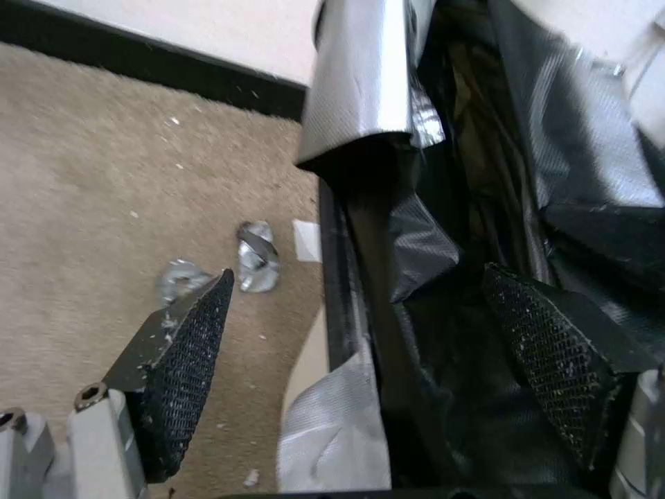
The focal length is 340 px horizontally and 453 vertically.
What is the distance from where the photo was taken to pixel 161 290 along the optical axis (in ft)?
1.228

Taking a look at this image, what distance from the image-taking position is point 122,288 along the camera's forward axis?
361 mm

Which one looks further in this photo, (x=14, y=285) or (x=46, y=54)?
(x=46, y=54)

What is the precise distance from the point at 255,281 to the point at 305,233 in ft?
0.322

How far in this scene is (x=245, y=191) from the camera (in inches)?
18.62

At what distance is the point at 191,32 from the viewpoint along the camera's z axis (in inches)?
17.79

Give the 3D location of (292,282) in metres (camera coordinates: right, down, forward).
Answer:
(-0.052, 0.028, 0.442)

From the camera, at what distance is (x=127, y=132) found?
0.437 meters

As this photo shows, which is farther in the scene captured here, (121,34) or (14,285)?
(121,34)

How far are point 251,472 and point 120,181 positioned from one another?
300 mm

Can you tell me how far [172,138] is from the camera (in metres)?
0.461

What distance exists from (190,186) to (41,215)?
156 mm

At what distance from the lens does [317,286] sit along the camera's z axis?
1.490ft

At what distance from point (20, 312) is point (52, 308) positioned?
0.024m

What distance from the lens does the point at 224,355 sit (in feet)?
1.224

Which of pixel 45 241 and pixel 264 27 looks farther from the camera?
pixel 264 27

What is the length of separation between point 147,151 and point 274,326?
0.242 metres

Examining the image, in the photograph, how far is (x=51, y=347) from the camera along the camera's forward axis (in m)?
0.316

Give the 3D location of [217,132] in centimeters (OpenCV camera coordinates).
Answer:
(-16.9, -13.5, 49.5)

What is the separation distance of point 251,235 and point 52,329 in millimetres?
215

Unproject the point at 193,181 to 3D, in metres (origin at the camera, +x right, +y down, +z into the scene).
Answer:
(-0.185, -0.072, 0.447)
